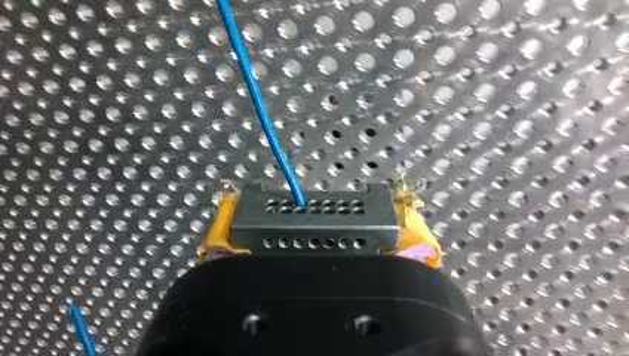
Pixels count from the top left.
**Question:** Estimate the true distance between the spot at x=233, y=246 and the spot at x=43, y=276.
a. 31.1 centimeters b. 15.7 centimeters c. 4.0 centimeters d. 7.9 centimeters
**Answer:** a. 31.1 centimeters

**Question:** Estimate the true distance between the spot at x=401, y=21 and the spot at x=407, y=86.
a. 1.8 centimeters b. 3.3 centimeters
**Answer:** b. 3.3 centimeters

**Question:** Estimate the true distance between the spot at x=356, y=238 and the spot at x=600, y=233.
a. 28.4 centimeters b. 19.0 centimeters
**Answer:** b. 19.0 centimeters

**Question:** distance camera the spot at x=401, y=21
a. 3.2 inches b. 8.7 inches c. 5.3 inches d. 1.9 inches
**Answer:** b. 8.7 inches

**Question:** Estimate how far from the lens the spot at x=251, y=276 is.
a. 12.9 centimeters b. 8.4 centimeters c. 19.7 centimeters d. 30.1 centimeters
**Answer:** b. 8.4 centimeters

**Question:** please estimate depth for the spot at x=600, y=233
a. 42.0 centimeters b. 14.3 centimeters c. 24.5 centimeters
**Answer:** c. 24.5 centimeters

